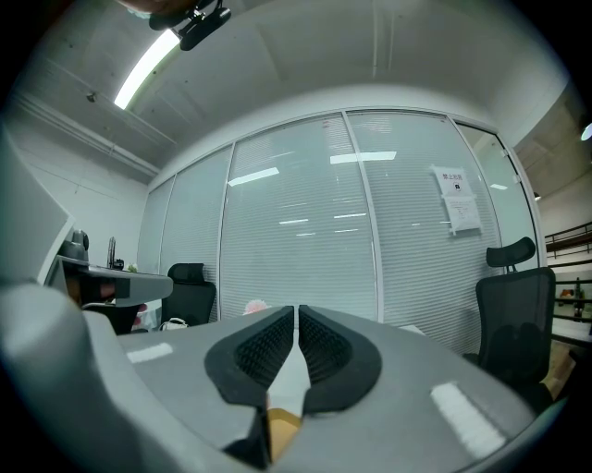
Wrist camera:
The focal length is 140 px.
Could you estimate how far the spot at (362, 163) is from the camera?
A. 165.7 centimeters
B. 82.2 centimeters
B
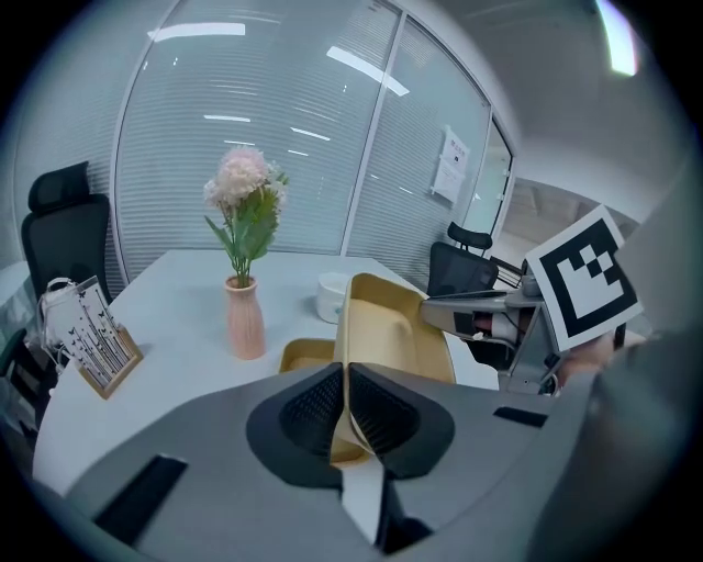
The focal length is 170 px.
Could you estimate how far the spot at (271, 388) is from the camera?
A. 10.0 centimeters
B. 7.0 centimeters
B
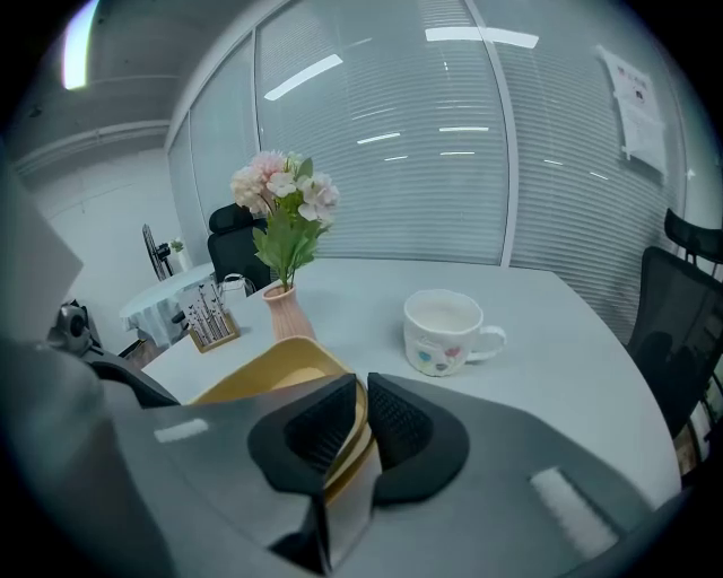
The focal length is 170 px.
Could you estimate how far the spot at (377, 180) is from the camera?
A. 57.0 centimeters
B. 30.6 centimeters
A
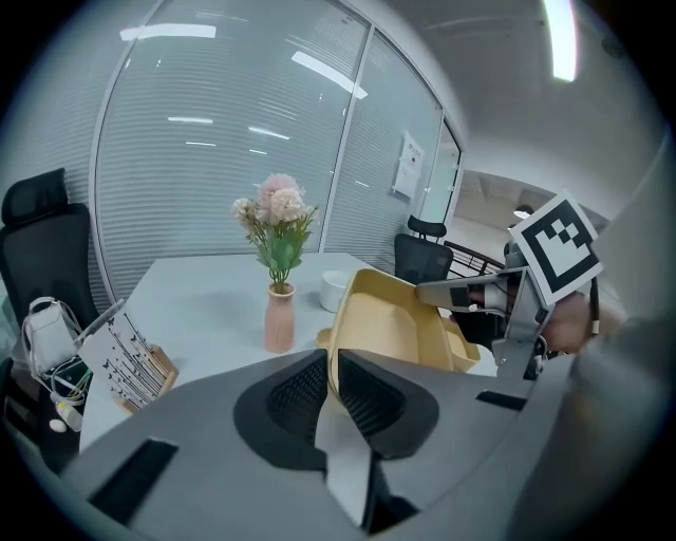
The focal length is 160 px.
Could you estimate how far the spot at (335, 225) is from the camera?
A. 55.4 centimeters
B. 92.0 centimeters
B
